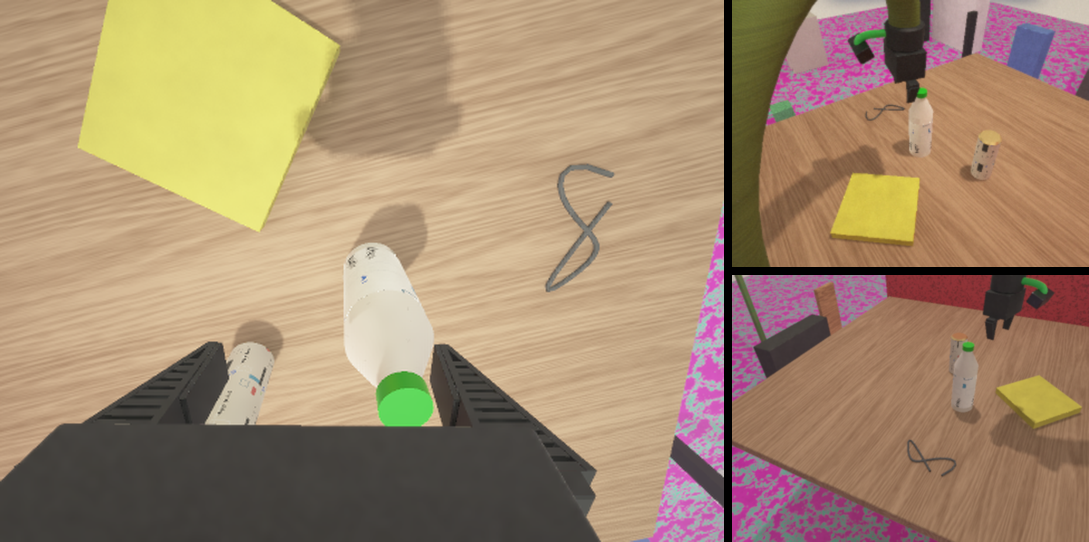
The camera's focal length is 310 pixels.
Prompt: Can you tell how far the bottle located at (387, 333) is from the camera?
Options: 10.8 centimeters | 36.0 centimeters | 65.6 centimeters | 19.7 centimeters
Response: 19.7 centimeters

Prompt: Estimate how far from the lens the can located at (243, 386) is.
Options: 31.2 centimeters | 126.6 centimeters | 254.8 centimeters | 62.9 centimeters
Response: 31.2 centimeters

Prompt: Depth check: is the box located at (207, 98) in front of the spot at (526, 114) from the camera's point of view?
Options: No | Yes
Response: Yes

